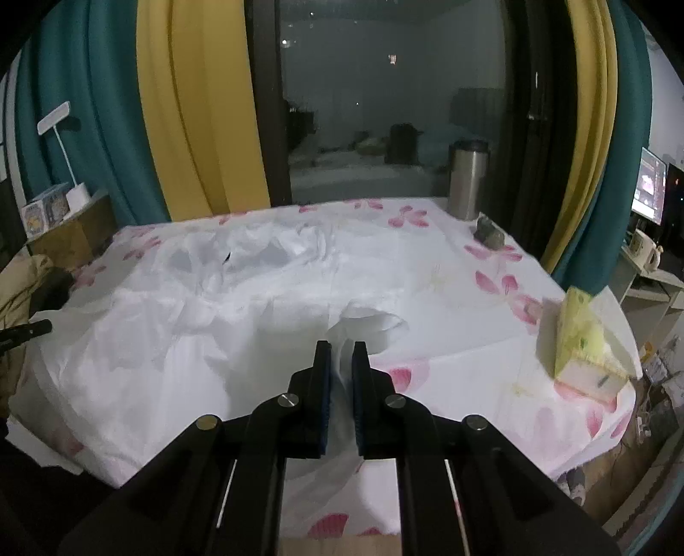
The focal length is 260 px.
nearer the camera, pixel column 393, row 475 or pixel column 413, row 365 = pixel column 393, row 475
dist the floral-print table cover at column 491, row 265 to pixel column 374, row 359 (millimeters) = 244
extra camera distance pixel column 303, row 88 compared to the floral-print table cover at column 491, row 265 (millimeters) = 196
